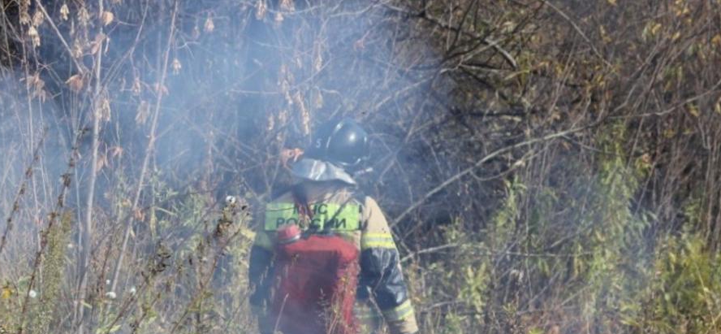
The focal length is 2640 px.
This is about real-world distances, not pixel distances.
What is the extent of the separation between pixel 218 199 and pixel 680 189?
5.07 meters

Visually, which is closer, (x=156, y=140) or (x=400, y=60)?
(x=156, y=140)

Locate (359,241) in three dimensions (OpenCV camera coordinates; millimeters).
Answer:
(-5, 321, 11321)

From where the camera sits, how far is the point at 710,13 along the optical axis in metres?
19.6

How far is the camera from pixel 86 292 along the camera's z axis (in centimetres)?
1132

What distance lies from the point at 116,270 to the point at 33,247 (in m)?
0.38

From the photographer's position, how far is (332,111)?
16516 mm

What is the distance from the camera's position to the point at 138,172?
44.8 feet

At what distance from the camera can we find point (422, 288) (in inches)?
680

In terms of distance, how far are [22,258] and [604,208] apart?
708cm

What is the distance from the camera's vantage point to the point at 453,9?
61.1 ft

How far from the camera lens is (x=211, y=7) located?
14669 millimetres

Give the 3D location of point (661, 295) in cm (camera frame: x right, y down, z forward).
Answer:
(197, 84, 1729)

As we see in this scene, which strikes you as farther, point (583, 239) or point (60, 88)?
point (583, 239)

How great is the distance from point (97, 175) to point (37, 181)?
67 cm

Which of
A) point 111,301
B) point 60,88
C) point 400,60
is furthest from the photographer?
point 400,60

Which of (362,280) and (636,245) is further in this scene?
(636,245)

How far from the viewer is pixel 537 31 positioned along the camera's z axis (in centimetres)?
1901

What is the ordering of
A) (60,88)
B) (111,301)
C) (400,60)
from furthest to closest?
1. (400,60)
2. (60,88)
3. (111,301)

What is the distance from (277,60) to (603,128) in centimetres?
417

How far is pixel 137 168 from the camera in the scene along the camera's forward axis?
45.0ft

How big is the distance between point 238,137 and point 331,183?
15.1 feet

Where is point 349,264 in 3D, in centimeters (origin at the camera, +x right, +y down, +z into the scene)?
(-5, 42, 1124)
